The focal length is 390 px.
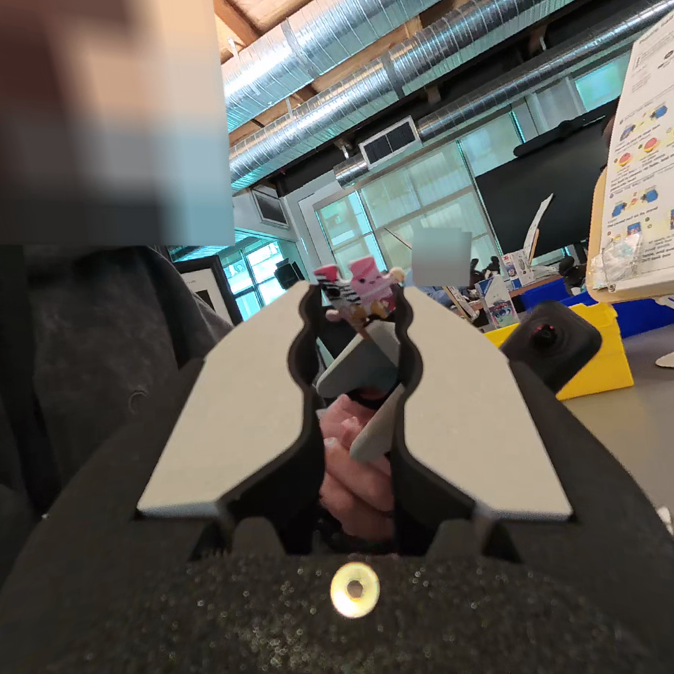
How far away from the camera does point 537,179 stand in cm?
346.1

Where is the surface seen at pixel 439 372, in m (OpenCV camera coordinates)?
(0.024, 0.008, 0.089)

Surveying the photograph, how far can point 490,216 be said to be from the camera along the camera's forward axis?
364.3 centimetres

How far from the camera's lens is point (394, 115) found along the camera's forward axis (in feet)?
14.891

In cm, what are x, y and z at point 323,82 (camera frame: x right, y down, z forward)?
(-10.6, -251.8, 372.3)

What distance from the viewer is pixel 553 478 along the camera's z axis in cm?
6.6

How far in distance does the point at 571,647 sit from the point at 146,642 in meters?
0.049

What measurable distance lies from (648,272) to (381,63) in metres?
3.551

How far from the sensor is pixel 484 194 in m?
3.643

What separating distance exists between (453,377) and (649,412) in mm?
482

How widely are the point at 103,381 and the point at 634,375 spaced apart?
652 millimetres

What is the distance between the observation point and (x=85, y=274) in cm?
30.7

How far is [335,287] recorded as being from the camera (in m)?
0.133

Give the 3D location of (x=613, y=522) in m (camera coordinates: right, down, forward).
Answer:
(0.044, 0.029, 0.059)

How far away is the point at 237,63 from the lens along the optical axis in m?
2.825

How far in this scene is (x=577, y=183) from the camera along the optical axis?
10.967 feet

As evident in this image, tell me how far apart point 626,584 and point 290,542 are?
0.262m
